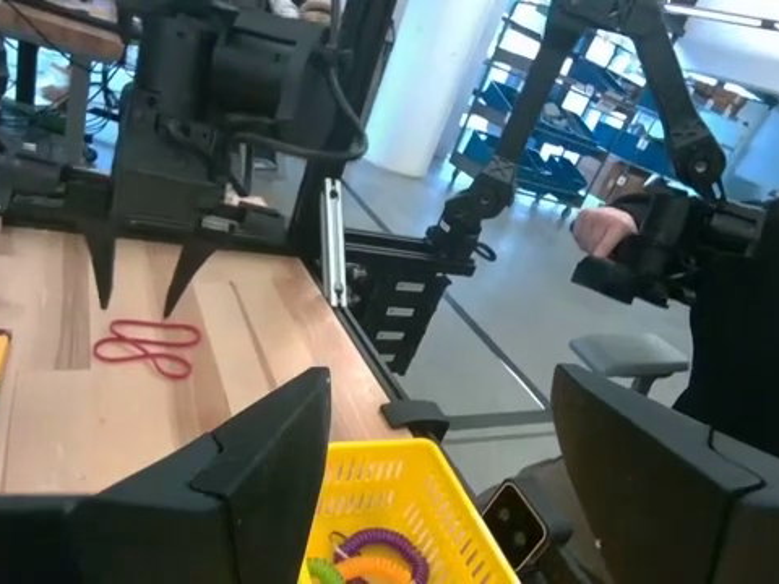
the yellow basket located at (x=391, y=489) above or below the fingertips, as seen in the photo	below
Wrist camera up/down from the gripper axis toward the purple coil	down
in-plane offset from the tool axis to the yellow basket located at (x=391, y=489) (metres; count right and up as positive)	(-0.02, -0.18)
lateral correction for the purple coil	left
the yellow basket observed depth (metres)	0.35
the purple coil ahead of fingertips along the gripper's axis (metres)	0.16
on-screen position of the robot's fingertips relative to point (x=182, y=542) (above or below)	above
